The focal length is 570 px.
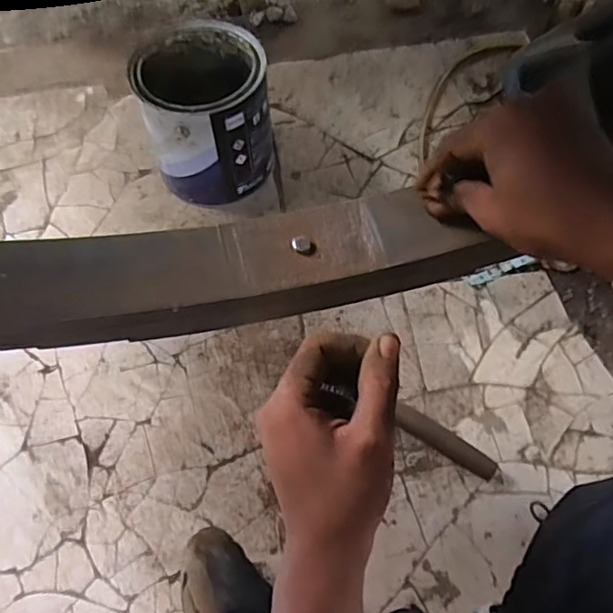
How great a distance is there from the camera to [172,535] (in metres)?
0.529

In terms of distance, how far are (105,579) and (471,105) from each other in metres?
0.699

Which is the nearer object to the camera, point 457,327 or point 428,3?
point 457,327

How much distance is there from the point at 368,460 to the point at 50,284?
216 millimetres

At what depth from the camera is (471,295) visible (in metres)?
0.645

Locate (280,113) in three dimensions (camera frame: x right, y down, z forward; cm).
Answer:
(-3.5, -25.9, 75.8)

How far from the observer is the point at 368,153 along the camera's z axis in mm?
729

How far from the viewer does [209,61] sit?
26.84 inches

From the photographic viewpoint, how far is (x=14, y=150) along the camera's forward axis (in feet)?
2.393

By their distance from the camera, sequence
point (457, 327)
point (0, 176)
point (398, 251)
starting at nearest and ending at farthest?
point (398, 251)
point (457, 327)
point (0, 176)

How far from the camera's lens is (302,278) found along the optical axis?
0.374m

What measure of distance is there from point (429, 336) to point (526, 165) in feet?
1.099

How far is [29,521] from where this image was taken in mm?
533

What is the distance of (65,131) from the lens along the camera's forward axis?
742 millimetres

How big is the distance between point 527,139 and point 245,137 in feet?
1.246

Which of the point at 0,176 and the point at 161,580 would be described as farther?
the point at 0,176

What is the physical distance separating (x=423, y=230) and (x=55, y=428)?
0.421 m

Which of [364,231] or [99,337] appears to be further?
[364,231]

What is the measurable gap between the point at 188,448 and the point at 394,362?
1.065ft

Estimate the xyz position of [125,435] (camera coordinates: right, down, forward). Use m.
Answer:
(-0.183, 0.130, 0.573)

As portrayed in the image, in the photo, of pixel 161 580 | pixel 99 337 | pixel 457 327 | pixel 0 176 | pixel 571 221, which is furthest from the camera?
pixel 0 176

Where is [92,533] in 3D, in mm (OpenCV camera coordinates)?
(-201, 213, 530)

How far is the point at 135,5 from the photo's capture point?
84.1 centimetres
